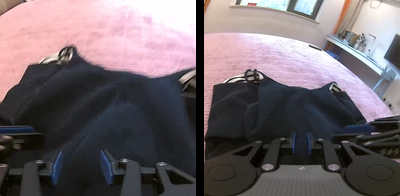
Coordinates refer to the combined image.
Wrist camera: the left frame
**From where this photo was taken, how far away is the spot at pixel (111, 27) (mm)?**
610

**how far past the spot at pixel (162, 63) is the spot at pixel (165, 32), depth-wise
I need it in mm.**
137

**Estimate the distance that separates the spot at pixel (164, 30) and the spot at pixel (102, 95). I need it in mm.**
456

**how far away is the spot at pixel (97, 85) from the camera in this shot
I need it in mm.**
295

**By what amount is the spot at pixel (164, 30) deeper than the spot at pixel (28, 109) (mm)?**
310

